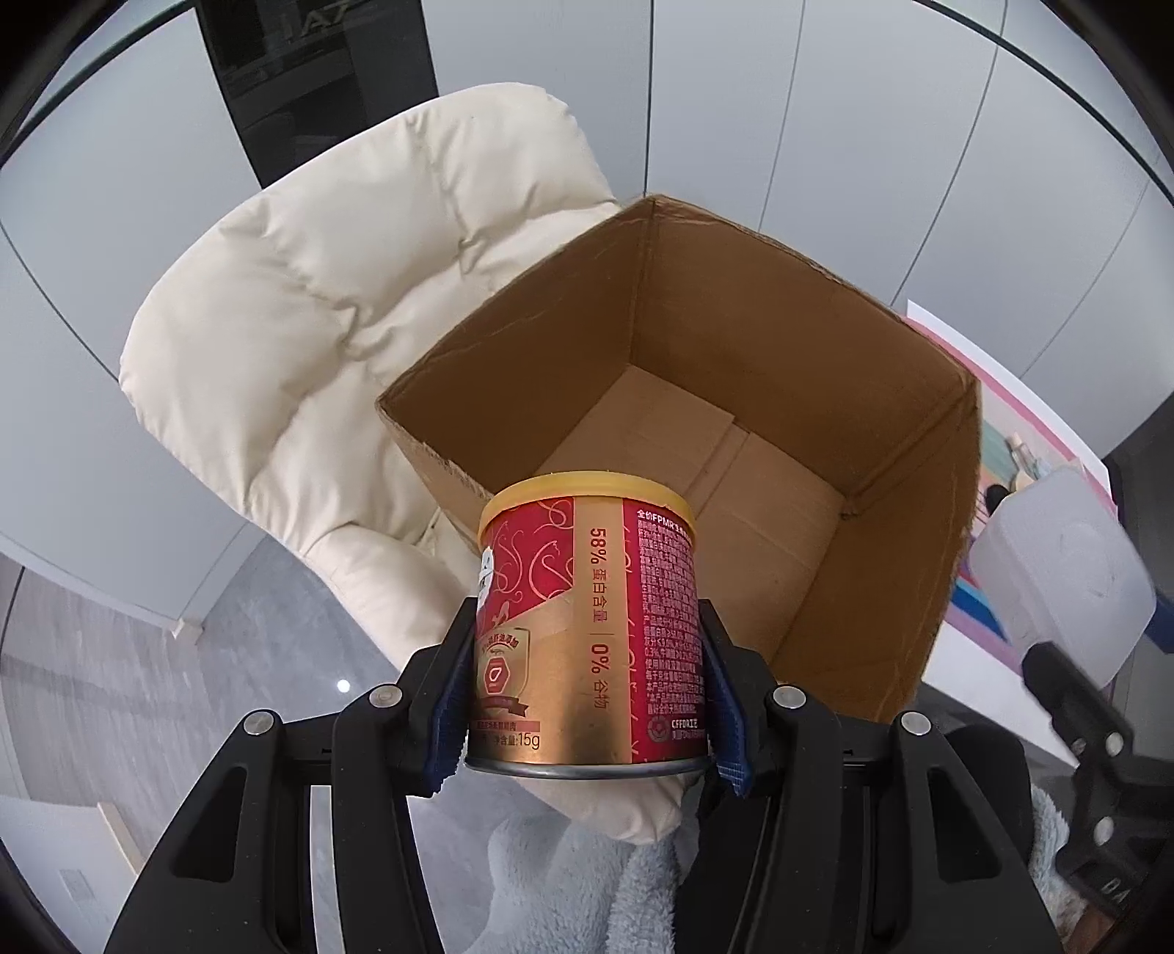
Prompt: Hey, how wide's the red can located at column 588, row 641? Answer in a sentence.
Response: The estimated width of the red can located at column 588, row 641 is 1.9 inches.

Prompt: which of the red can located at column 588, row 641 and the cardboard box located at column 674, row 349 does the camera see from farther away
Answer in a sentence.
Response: Depth comparison of the red can located at column 588, row 641 and the cardboard box located at column 674, row 349: the farther is the cardboard box.

